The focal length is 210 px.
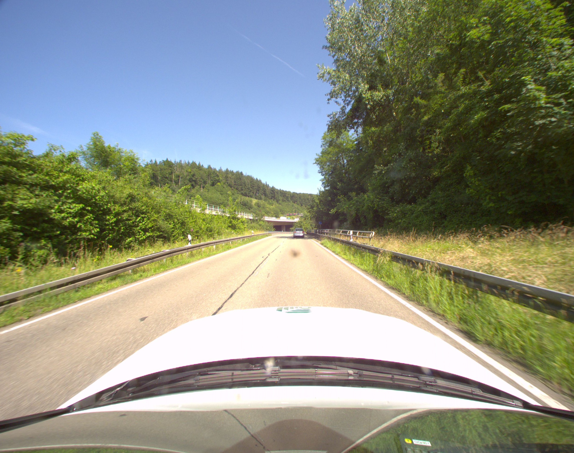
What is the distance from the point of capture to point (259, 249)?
15.9 m

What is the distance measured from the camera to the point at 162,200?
47.2ft

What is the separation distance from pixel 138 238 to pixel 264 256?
21.2ft

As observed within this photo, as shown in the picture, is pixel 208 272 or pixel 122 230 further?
pixel 122 230

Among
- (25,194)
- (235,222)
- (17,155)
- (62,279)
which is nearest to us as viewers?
(62,279)

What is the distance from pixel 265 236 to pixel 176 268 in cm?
2943

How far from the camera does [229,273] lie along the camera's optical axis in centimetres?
737

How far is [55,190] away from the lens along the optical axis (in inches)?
279

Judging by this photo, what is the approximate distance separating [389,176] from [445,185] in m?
4.26

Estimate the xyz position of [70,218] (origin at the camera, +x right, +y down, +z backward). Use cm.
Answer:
(-739, -23, -719)

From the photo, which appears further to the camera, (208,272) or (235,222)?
(235,222)

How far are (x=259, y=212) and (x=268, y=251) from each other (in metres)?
46.4

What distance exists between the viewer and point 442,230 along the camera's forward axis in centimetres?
1243

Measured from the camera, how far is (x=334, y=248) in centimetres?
1377

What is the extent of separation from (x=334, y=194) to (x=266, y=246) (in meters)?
19.8

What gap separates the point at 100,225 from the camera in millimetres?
8546

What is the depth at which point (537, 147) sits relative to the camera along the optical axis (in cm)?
709

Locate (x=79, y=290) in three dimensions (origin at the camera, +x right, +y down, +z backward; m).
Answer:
(-5.14, 1.56, -5.21)

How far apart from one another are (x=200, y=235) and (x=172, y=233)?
13.2 ft

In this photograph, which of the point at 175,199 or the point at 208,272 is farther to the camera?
the point at 175,199

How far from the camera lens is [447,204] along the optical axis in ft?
42.4

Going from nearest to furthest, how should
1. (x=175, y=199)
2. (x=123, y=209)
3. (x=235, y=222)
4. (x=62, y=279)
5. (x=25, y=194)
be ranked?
(x=62, y=279), (x=25, y=194), (x=123, y=209), (x=175, y=199), (x=235, y=222)

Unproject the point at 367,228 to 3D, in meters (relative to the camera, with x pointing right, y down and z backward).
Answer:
(7.37, 0.29, -20.65)
